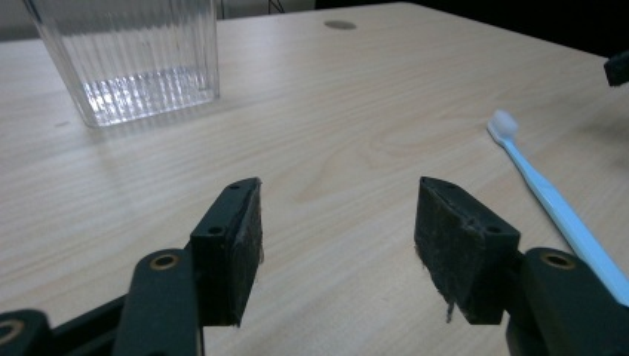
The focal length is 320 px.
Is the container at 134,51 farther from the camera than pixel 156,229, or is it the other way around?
The container at 134,51

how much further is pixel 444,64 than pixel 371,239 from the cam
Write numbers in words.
Eight inches

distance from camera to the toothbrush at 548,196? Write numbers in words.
Eight inches

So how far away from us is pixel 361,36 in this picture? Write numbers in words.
Seventeen inches

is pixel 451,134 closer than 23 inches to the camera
Yes

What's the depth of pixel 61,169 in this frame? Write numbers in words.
Seven inches

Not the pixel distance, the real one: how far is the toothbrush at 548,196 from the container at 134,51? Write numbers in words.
Eleven inches

